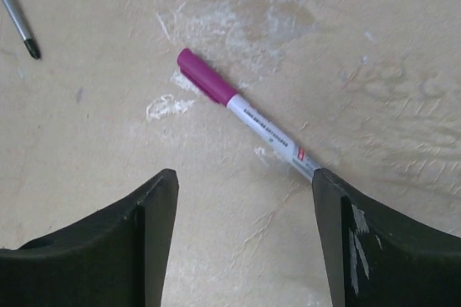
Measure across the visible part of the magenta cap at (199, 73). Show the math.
Physical size ~ 4.0 cm
Endpoints: (179, 55), (229, 99)
Size in pixels = sqrt((229 - 179)**2 + (99 - 55)**2) = 67 px
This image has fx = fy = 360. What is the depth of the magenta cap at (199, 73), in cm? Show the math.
Distance from the camera = focal length * physical size / size in pixels = 360 * 4.0 / 67 = 21.5 cm
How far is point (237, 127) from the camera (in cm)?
21.1
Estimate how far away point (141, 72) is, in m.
0.229
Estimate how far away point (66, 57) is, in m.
0.244
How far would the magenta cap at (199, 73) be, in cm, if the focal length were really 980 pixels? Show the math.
Distance from the camera = focal length * physical size / size in pixels = 980 * 4.0 / 67 = 58.5 cm
